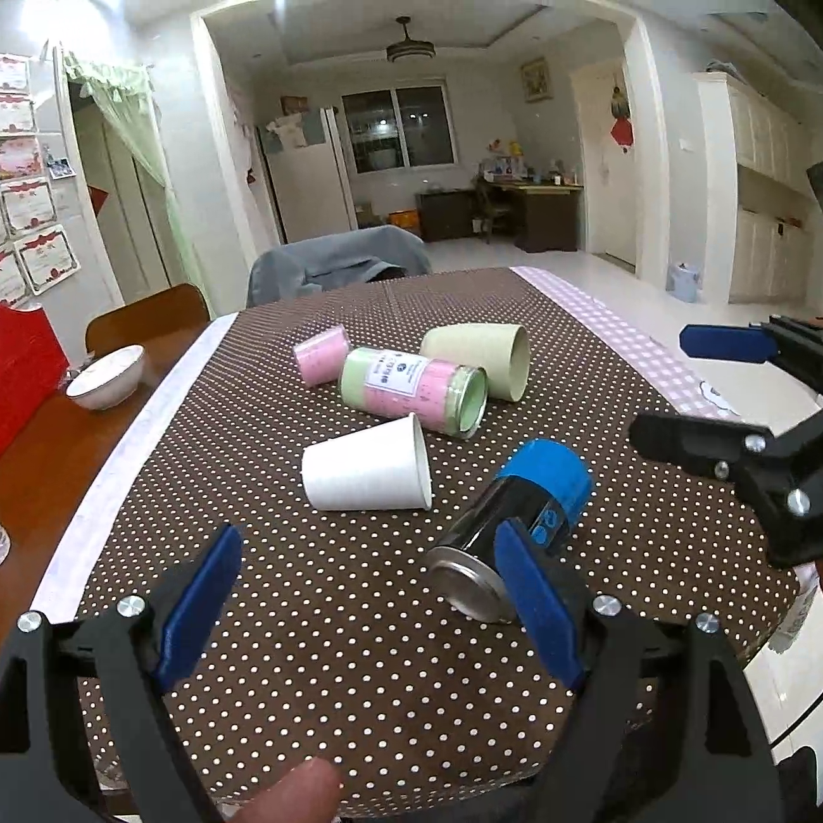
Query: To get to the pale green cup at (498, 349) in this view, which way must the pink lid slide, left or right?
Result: Right.
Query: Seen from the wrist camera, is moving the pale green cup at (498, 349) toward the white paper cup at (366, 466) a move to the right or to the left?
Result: Left.
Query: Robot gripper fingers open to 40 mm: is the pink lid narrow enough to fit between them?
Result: No.
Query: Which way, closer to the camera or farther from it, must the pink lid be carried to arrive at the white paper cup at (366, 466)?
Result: Closer.
